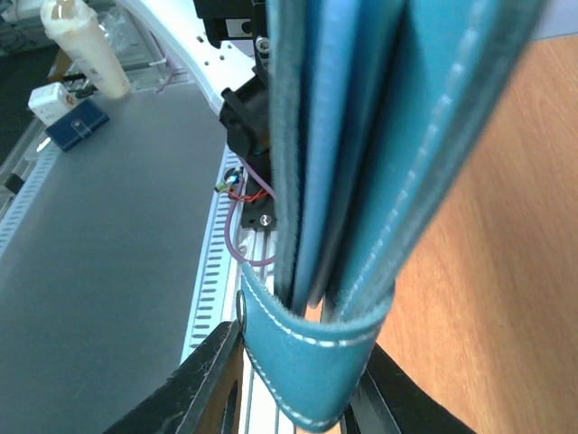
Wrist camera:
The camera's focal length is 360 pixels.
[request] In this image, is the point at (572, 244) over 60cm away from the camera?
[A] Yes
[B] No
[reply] B
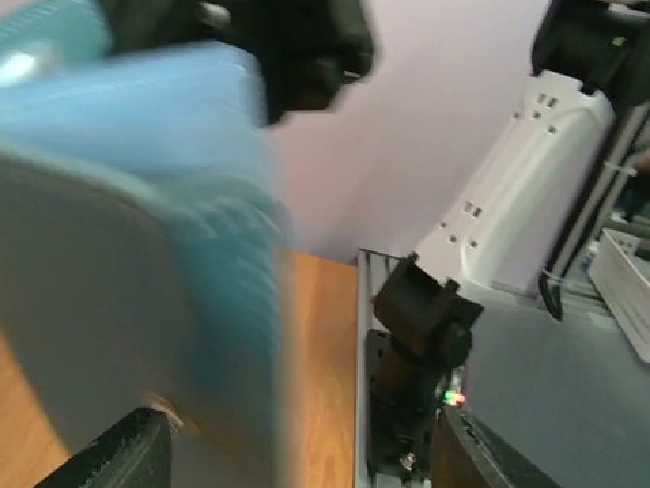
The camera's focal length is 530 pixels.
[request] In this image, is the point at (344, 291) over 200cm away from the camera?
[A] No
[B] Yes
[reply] A
